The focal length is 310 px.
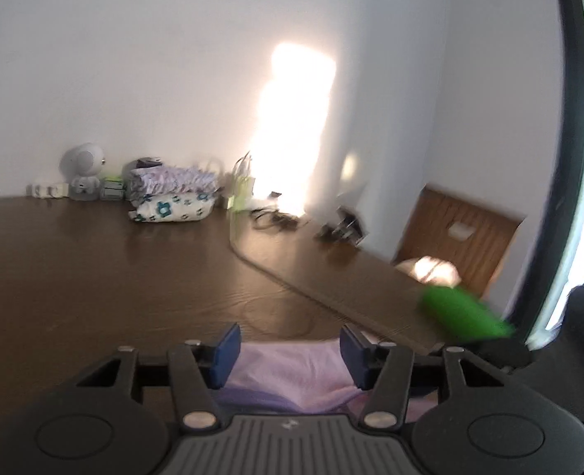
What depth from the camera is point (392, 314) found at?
1.251ft

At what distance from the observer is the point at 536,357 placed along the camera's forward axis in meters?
0.163

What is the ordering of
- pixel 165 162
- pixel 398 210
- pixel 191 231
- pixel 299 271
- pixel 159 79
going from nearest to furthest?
pixel 299 271 < pixel 191 231 < pixel 159 79 < pixel 165 162 < pixel 398 210

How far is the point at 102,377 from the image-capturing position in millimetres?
76

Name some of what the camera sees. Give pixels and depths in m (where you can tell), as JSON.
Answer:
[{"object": "wooden chair", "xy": [461, 239], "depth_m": 0.885}, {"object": "grey cable", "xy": [291, 285]}]

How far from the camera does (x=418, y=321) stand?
37.6 centimetres

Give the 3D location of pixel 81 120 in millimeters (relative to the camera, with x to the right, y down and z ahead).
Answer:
(-519, -299, 594)

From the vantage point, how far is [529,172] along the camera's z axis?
92.2cm

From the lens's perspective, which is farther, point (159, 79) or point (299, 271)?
point (159, 79)

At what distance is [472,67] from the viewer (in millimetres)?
1049

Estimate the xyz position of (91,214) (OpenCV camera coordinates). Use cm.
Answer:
(-39.8, -5.2, 51.8)

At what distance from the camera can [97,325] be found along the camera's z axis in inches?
8.99

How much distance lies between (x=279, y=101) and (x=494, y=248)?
30.71 inches

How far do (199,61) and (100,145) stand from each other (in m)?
0.335

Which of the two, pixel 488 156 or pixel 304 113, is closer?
pixel 304 113

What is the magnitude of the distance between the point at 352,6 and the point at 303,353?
111.1 cm

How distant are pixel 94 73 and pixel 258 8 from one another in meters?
0.485

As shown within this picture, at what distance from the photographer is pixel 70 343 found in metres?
0.194
